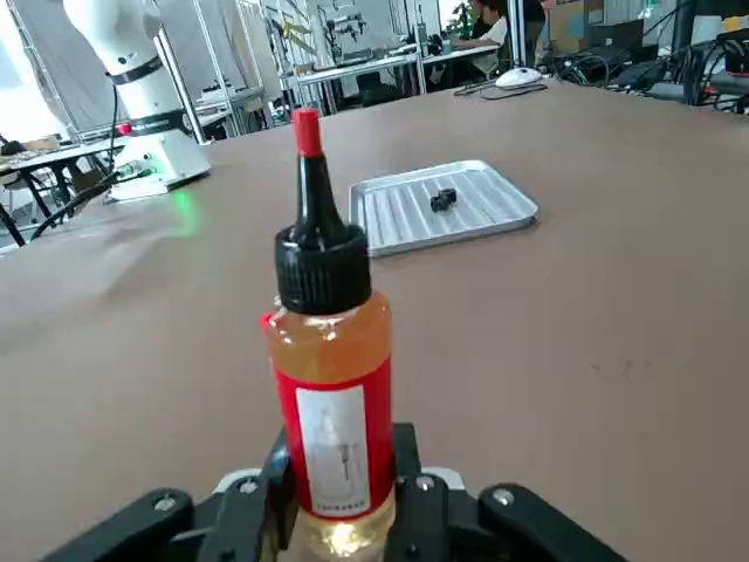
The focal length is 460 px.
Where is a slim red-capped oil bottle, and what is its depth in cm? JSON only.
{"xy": [329, 328], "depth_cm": 10.5}
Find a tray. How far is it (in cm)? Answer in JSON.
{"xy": [389, 205], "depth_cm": 59.0}
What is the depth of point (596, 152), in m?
0.638
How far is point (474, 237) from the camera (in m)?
0.457
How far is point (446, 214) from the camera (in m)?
0.523
